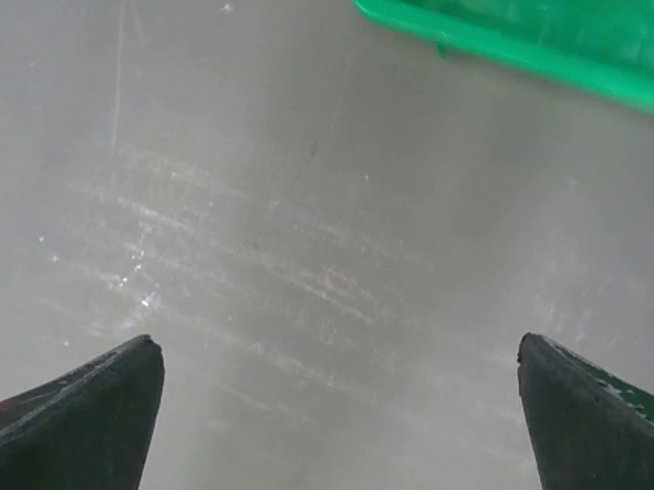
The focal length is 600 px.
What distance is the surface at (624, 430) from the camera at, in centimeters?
9.0 cm
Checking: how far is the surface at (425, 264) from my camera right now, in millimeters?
347 mm
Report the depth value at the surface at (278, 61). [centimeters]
36.9 cm
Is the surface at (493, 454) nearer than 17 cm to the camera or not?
No
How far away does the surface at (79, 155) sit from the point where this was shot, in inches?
15.9 in
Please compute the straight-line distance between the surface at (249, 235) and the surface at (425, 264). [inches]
4.3 in
